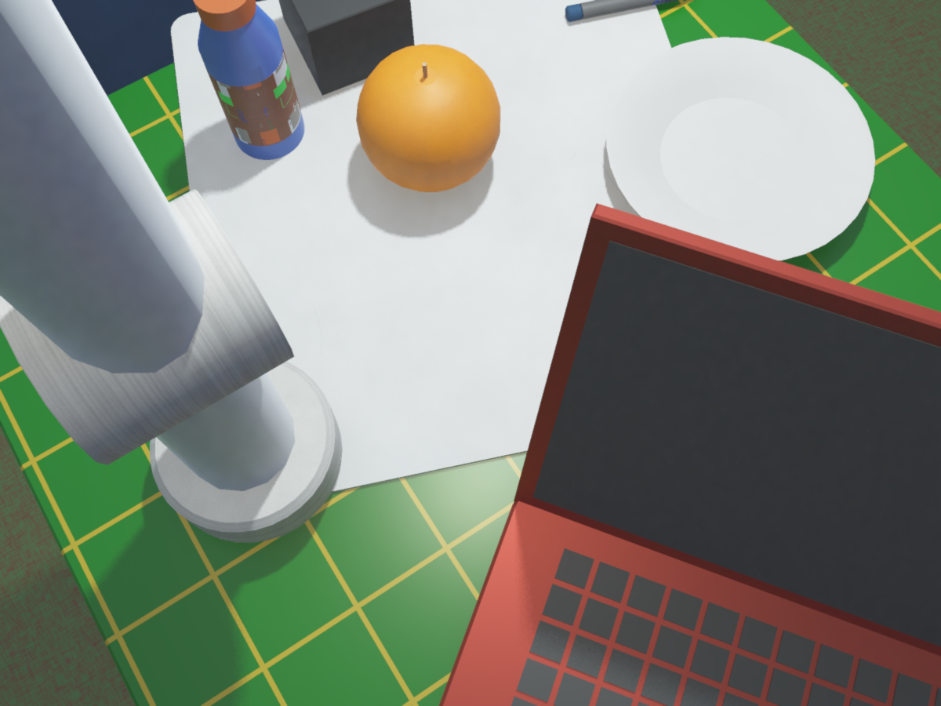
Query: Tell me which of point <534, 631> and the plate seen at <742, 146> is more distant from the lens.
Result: The plate seen at <742, 146>.
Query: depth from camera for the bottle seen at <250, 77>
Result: 513 mm.
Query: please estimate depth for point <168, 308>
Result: 295 mm.
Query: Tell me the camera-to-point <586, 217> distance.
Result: 567 mm.
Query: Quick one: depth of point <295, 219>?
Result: 568 mm.
